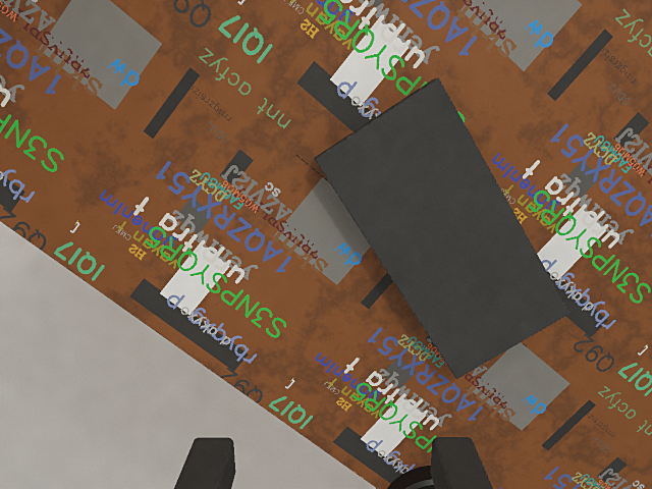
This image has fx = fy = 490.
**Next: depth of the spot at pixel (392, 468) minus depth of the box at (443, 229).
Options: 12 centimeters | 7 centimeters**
7 centimeters

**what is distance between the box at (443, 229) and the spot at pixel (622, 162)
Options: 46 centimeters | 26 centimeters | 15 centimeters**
15 centimeters

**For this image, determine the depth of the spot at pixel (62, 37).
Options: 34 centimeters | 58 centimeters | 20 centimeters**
34 centimeters

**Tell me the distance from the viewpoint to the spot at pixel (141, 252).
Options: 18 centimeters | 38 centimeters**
38 centimeters

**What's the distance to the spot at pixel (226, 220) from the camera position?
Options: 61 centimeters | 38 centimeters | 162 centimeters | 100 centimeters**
38 centimeters

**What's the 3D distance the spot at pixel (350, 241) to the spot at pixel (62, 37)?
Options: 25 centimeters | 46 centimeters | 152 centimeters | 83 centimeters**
25 centimeters

